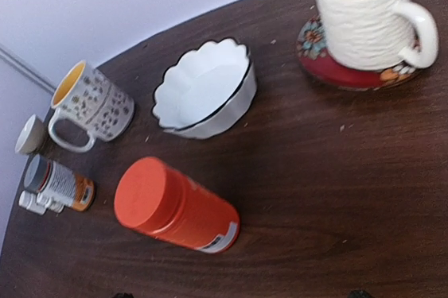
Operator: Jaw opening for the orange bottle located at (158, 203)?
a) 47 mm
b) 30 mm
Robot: a)
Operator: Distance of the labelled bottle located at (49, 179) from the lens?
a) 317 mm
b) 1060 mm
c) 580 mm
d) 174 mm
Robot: a)
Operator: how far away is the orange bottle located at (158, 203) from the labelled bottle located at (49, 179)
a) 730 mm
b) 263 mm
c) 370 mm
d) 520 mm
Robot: b)
